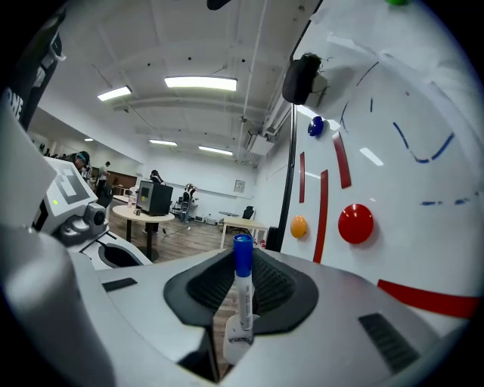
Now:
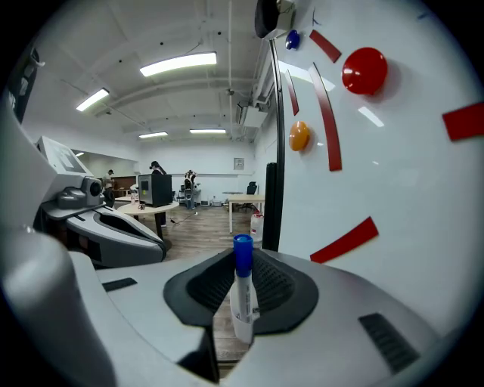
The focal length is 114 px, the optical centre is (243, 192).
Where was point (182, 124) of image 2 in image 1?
[193, 138]
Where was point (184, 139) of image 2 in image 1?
[192, 153]
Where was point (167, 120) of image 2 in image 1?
[179, 132]
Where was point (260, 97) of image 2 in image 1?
[270, 129]
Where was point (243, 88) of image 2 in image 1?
[256, 116]
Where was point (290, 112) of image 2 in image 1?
[297, 197]
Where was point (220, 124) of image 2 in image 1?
[228, 146]
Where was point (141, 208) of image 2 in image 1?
[137, 213]
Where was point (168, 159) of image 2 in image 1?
[172, 168]
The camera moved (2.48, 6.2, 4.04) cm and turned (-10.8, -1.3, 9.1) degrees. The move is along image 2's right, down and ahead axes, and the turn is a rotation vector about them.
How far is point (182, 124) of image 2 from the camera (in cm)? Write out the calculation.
Match in image 1: (193, 138)
Lens distortion: too large to triangulate
Estimated depth: about 346.6 cm
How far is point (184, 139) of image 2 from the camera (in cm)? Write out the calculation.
Match in image 1: (192, 153)
Lens distortion: too large to triangulate
Estimated depth: about 427.3 cm
